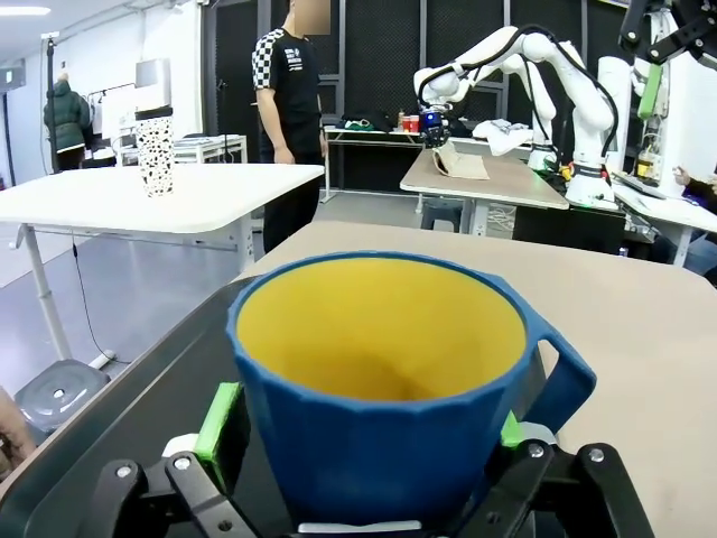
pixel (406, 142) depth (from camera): 3.70 m
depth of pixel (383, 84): 3.99 m
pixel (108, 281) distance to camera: 2.29 m
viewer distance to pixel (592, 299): 0.37 m
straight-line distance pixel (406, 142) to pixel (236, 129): 2.19 m
